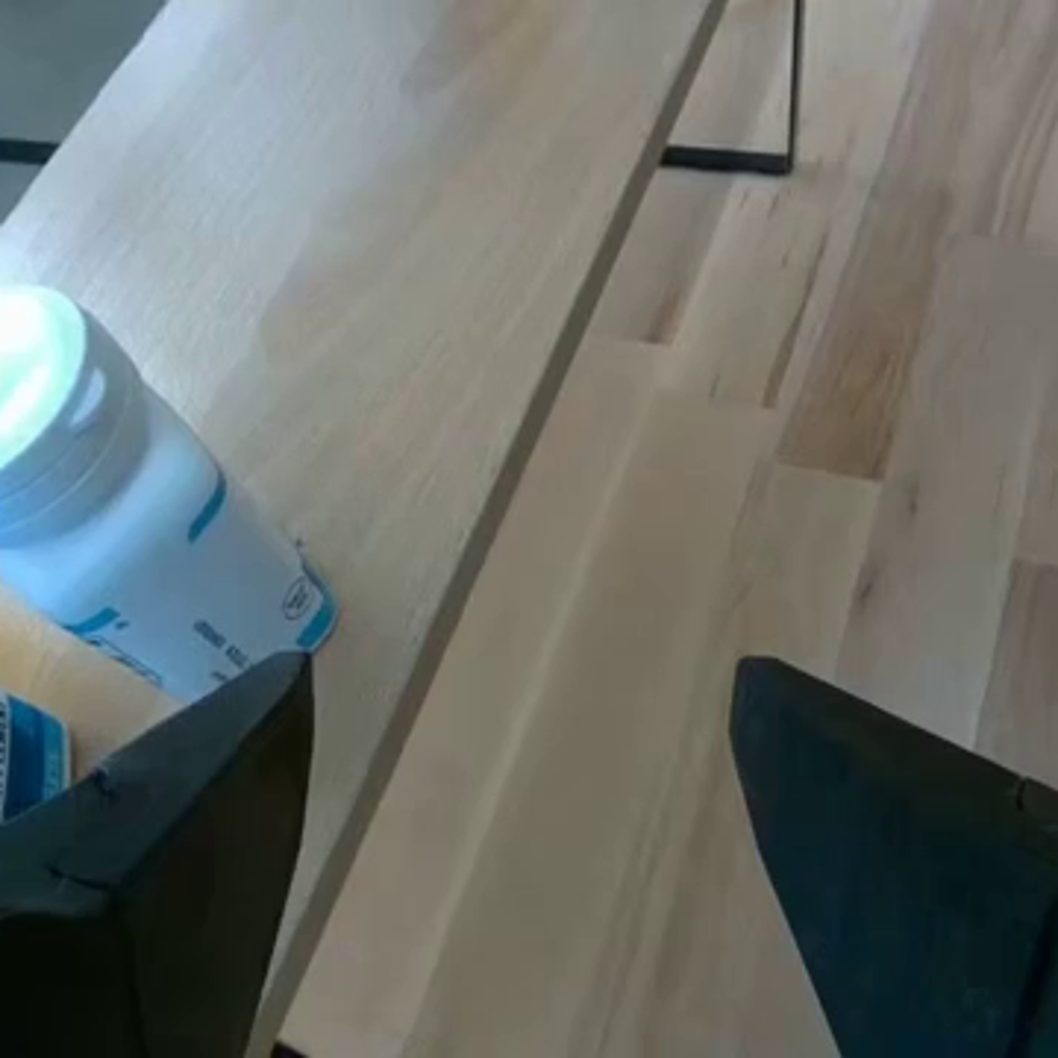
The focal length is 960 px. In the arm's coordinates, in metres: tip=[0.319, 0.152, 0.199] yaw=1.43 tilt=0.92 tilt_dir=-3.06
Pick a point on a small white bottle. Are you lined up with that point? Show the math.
Small white bottle: pixel (22, 442)
Where the gripper would land if it went straight down: (696, 948)
Offset right in the image ≈ -0.067 m
Offset up in the image ≈ 0.039 m
Image right, in the arm's axes = (cos(yaw), sin(yaw)) = (cos(1.43), sin(1.43)) = (0.140, 0.990)
Image up, in the arm's axes = (-sin(yaw), cos(yaw)) = (-0.990, 0.140)
Move = offset right · image right + offset up · image up = -0.067 · (0.140, 0.990) + 0.039 · (-0.990, 0.140) = (-0.048, -0.061) m
Target = tip + move = (0.319, 0.152) + (-0.048, -0.061) = (0.271, 0.091) m
Distance to move = √((-0.048)² + (-0.061)²) = 0.078 m
Lined up (within 0.02 m)? 0.078 ≥ 0.02, so no
